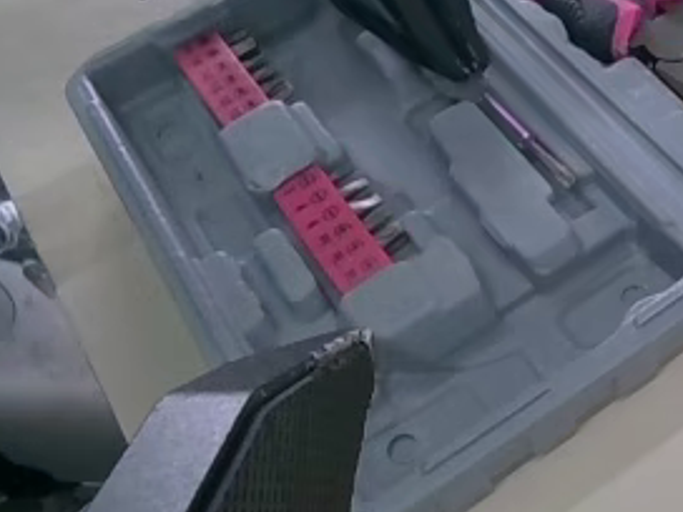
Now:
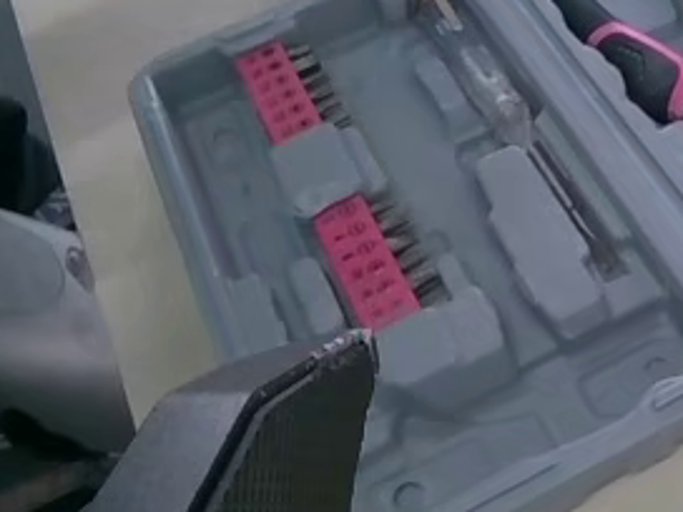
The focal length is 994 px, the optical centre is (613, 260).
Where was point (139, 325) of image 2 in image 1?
[106, 321]
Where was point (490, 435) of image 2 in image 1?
[477, 377]
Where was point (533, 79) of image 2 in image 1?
[476, 36]
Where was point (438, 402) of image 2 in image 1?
[421, 352]
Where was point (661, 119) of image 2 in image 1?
[606, 58]
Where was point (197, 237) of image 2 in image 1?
[155, 224]
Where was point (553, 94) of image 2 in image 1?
[498, 47]
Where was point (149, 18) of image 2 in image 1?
[76, 26]
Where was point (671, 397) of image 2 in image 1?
[652, 313]
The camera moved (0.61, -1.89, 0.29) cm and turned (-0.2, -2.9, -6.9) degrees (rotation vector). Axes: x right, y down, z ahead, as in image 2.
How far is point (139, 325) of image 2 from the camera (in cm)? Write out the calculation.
Match in image 1: (106, 321)
Lens distortion: small
With the camera's turn undone = (106, 321) rotated by (0.2, 2.9, 6.9) degrees = (164, 259)
Shift in y = 259 − 325 = -66 px
Pixels from centre = 259 − 260 = -1 px
Depth = (focal length × move down − pixels from centre × move ahead) / shift = (994 × (-1.89) − (-1) × 0.29) / (-66) = (-1878.66 − (-0.29)) / (-66) = -1878.37 / (-66) = 28.5 cm
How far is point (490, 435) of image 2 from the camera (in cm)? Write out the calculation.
Match in image 1: (477, 377)
Lens distortion: small
With the camera's turn undone = (477, 377) rotated by (0.2, 2.9, 6.9) degrees = (515, 359)
Shift in y = 359 − 435 = -76 px
Pixels from centre = 359 − 260 = 99 px
Depth = (focal length × move down − pixels from centre × move ahead) / shift = (994 × (-1.89) − 99 × 0.29) / (-76) = (-1878.66 − 28.71) / (-76) = -1907.37 / (-76) = 25.1 cm
